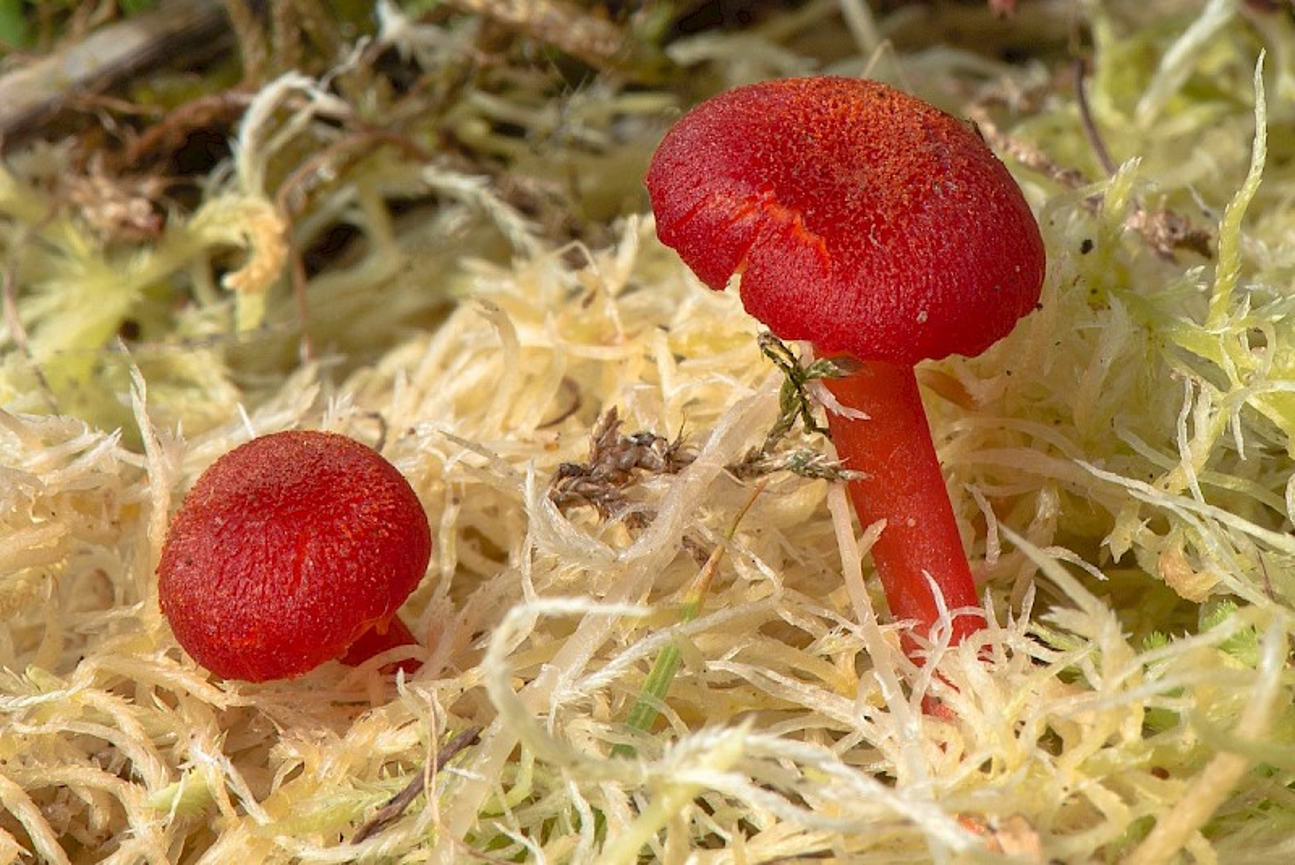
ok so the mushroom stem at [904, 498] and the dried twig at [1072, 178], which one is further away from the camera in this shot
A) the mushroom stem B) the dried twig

B

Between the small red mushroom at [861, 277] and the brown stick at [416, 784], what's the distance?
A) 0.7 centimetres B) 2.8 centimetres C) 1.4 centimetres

B

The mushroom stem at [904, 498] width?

0.4 centimetres

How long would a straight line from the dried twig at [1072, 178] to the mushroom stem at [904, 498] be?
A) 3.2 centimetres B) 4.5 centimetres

A

